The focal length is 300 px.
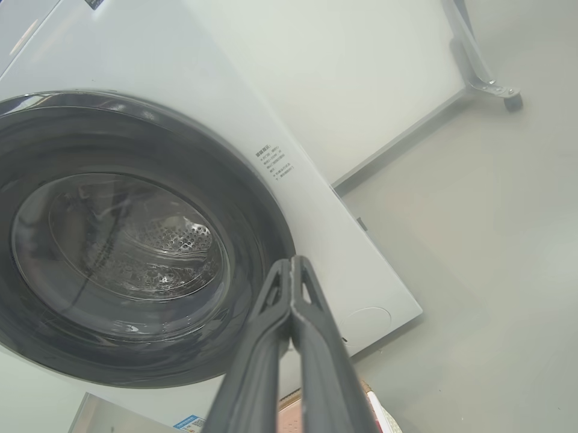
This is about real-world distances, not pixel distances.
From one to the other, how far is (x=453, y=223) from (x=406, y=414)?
40.2cm

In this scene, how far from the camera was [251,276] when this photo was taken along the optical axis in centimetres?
39.3

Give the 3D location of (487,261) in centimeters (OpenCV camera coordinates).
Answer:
(36.5, 8.3, 53.7)

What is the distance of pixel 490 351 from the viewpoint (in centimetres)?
43.9

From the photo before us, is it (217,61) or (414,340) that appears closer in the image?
(217,61)

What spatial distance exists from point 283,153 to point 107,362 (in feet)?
1.342

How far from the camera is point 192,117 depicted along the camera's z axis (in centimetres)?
33.6

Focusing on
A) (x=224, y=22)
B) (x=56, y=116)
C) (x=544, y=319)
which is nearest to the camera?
(x=56, y=116)

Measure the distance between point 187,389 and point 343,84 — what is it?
33.66 inches

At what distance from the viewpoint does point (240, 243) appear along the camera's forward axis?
1.200 ft

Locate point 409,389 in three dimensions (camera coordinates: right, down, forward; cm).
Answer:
(21.1, 30.4, 49.5)

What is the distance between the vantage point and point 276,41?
0.804m

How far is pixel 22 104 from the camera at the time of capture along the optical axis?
27.8 centimetres

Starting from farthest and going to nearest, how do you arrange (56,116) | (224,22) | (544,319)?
(224,22) > (544,319) > (56,116)

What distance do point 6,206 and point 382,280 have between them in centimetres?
51.5

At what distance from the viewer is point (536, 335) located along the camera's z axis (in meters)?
0.407

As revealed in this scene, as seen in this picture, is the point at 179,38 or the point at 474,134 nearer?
the point at 179,38

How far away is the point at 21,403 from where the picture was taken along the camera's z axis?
0.989 m

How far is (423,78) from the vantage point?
2.954ft

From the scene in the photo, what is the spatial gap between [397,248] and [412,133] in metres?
0.437

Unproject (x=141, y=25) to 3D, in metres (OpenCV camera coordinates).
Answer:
(-0.142, -0.183, 0.294)

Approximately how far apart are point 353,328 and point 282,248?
26.7 centimetres

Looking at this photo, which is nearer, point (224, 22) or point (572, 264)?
point (572, 264)
